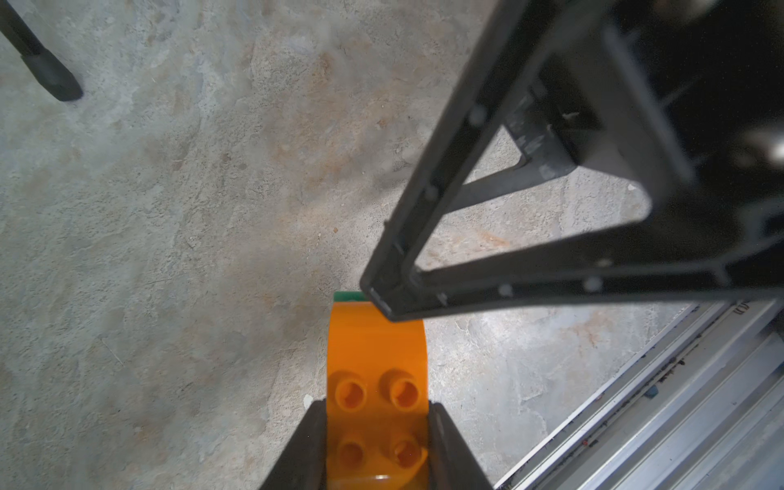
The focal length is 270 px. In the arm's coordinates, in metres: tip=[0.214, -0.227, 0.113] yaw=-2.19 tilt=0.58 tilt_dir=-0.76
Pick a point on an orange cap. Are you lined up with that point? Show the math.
Orange cap: at (376, 373)
Going straight down, the gripper lands at: (381, 413)
Error right in the image: about -0.003 m
Error up in the image: about 0.018 m
Image right, in the arm's axes = (cos(yaw), sin(yaw)) = (cos(-2.19), sin(-2.19)) = (-0.580, -0.814)
Image up, in the arm's axes = (-sin(yaw), cos(yaw)) = (0.814, -0.580)
Move = error right * image right + error up * image up = -0.003 * (-0.580, -0.814) + 0.018 * (0.814, -0.580) = (0.016, -0.008) m
New position = tip + move = (0.214, -0.227) + (0.016, -0.008) = (0.230, -0.235) m
Distance to move = sqrt(0.016^2 + (-0.008)^2) = 0.018 m
Lined up (within 0.02 m)? 0.018 < 0.02, so yes
